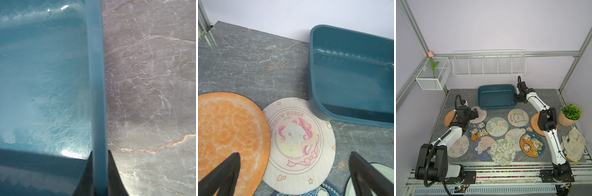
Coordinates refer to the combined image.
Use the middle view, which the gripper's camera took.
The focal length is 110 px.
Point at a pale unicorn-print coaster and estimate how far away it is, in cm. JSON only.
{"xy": [296, 140], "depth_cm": 23.1}
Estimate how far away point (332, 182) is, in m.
0.207
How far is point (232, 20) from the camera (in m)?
0.371
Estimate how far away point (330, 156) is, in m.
0.224
